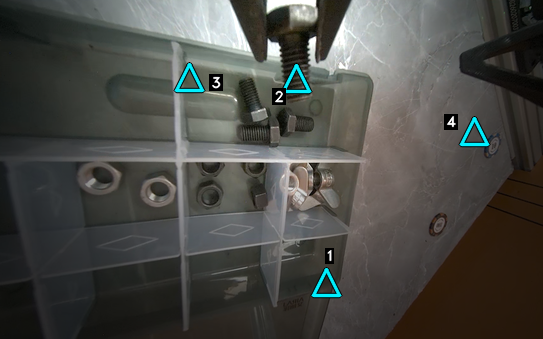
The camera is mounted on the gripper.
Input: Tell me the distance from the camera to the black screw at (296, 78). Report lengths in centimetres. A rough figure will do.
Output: 9
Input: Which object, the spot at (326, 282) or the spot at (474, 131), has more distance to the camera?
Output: spot at (474, 131)
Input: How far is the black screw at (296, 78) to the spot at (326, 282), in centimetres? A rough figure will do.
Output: 20
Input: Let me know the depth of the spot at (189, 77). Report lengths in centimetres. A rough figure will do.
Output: 17
